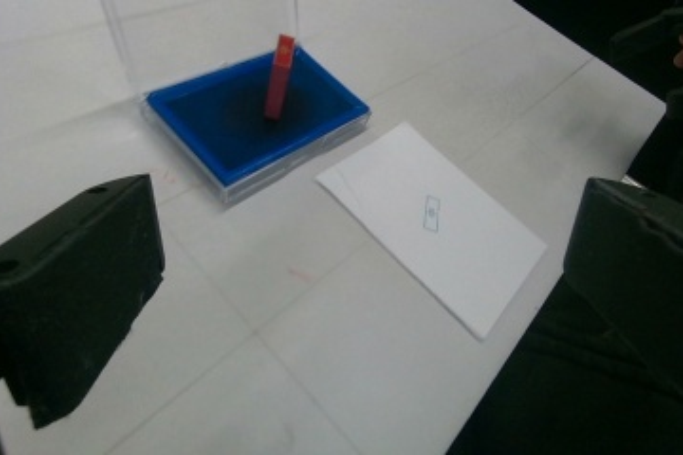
### Checking: how far is the paper from my camera right now (cm)? A rough figure will do. Tell me briefly.
About 28 centimeters from the camera.

### Check the length of the paper. (Unit: cm) A rough figure will do. Tell me briefly.
Estimated 15 centimeters.

### Tell me how far into the scene the box sits, measured from the camera. (Unit: cm) A rough figure will do. Tell me briefly.
About 32 centimeters from the camera.

